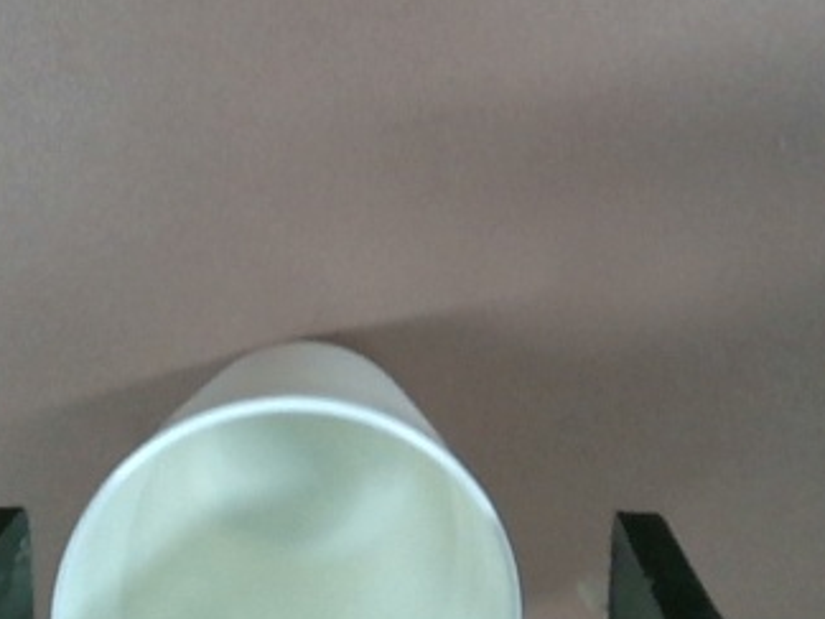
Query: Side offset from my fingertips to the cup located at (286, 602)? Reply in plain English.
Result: The side offset from the fingertips to the cup located at (286, 602) works out to 1.2 centimeters to the left.
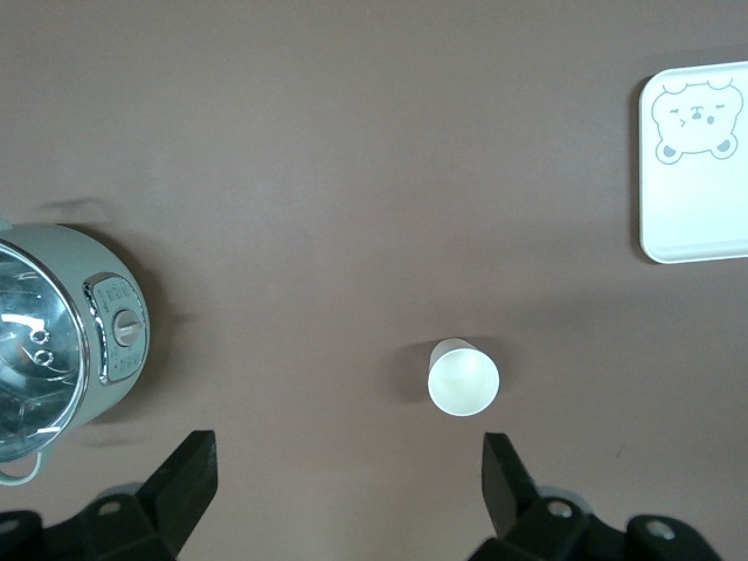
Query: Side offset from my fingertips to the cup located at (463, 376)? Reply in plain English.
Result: The side offset from the fingertips to the cup located at (463, 376) works out to 10.4 centimeters to the right.
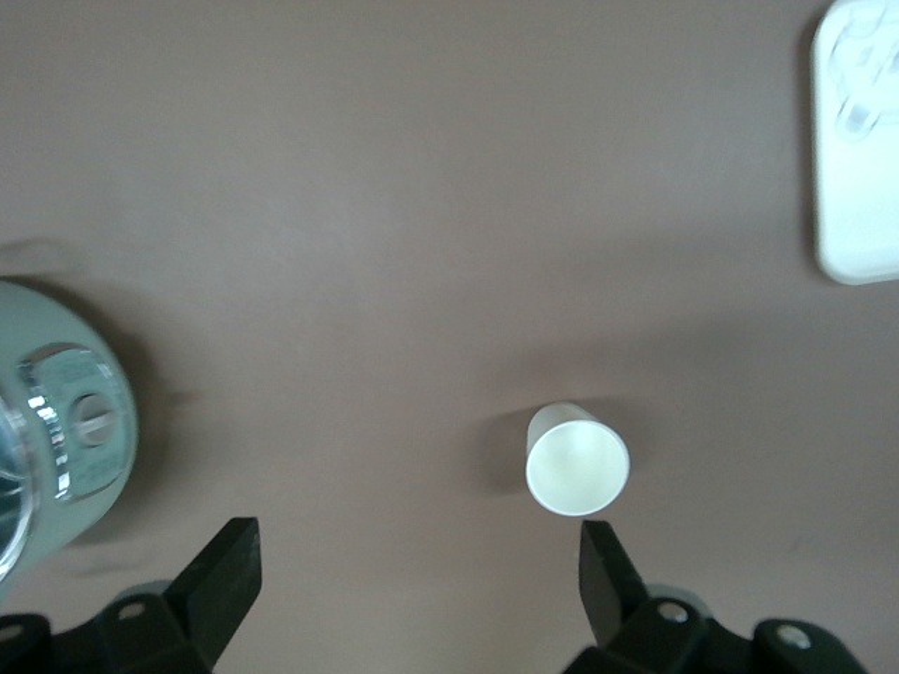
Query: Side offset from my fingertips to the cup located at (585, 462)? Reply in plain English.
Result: The side offset from the fingertips to the cup located at (585, 462) works out to 11.4 centimeters to the right.
